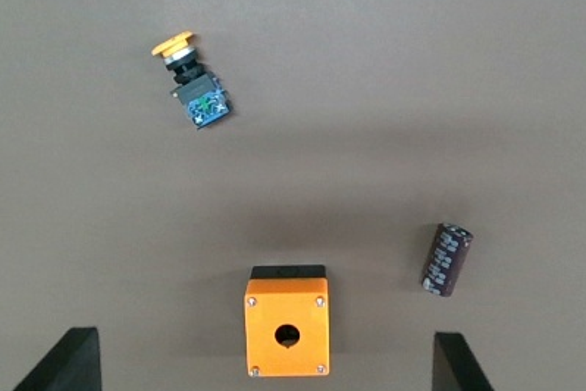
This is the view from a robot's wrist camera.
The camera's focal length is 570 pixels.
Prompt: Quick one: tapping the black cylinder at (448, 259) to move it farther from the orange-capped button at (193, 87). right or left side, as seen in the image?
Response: Left.

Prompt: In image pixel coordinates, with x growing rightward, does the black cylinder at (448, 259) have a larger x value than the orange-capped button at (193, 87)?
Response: Yes.

